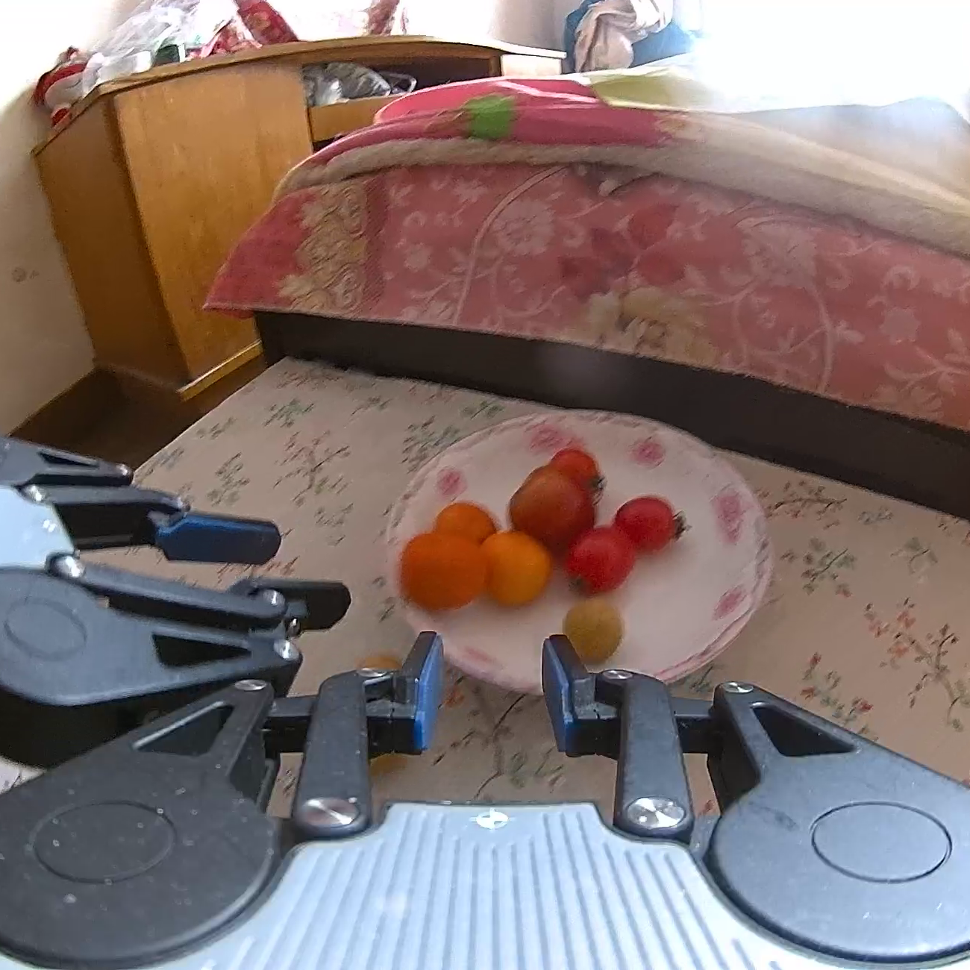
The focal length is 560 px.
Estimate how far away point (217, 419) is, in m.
0.418
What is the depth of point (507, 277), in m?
0.349
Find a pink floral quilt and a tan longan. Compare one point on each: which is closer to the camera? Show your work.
Pink floral quilt: at (710, 275), depth ≈ 28.6 cm
Tan longan: at (593, 630), depth ≈ 22.2 cm
Compare the depths: 22.2 < 28.6
Closer to the camera: tan longan
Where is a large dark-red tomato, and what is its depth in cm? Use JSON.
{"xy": [551, 499], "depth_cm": 25.9}
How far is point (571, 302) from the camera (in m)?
0.334
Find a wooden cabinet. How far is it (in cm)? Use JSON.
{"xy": [188, 201], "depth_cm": 64.3}
